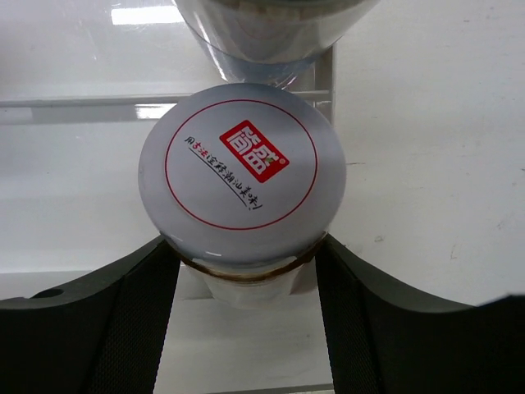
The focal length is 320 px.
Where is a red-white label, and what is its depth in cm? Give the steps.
Location: (255, 152)
Endpoints: (241, 162), (267, 138)
Size in the image = √((267 - 241)² + (162 - 138)²) = 35 px
Physical size ≈ 1.2 cm
Depth = focal length × physical size / size in the image = 320 × 1.2 / 35 = 11.0 cm
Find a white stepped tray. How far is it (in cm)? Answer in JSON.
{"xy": [73, 173], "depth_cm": 18.6}
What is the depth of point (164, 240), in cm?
12.7
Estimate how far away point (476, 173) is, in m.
0.197
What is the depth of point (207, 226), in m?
0.095
